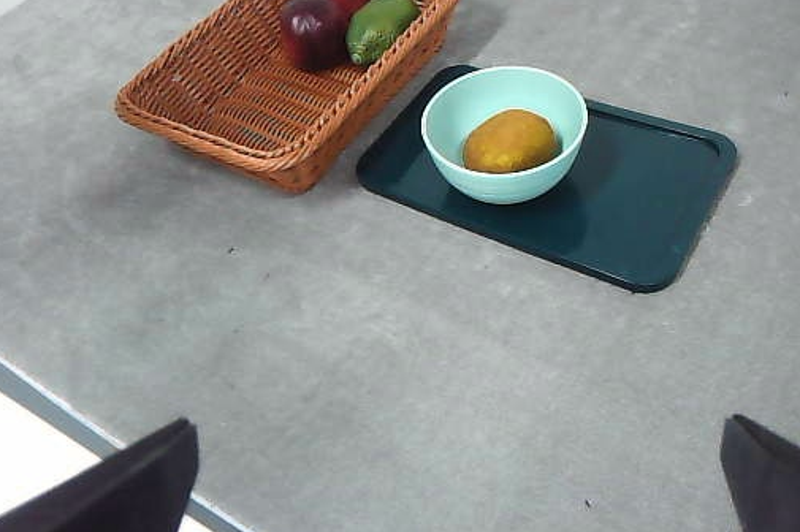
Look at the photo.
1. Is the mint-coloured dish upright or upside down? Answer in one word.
Upright
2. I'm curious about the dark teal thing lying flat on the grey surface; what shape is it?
It is a rectangle with rounded corners.
3. gripper aperture needed for the fruit at (x=510, y=141)?
It's about 68mm across.
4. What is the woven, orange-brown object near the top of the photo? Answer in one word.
Basket
